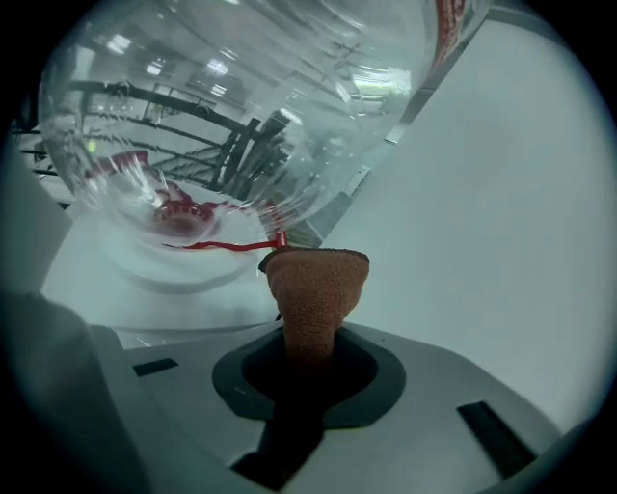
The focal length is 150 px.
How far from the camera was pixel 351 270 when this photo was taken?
0.090m

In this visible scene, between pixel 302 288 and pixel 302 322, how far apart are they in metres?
0.020

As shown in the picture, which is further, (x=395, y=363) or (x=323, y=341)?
(x=323, y=341)

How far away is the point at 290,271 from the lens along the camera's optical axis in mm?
87

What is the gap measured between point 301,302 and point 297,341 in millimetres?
24

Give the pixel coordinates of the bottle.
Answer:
[242,117]

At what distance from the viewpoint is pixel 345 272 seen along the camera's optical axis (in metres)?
0.088

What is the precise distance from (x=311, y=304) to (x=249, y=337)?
4.2cm

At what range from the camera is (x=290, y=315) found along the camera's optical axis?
7.9cm

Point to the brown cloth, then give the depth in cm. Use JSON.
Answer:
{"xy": [317, 290], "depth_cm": 8.2}

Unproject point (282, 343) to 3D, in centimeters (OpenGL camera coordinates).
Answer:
(-1.6, -5.7, -7.7)

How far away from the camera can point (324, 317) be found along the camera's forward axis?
0.255ft

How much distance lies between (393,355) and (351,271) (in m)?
0.052

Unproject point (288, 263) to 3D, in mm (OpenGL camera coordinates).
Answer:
(-13, -10, -90)

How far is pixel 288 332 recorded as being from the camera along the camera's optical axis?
0.258ft

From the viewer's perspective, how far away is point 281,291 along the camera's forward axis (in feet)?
0.280

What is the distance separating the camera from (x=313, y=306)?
0.079 m
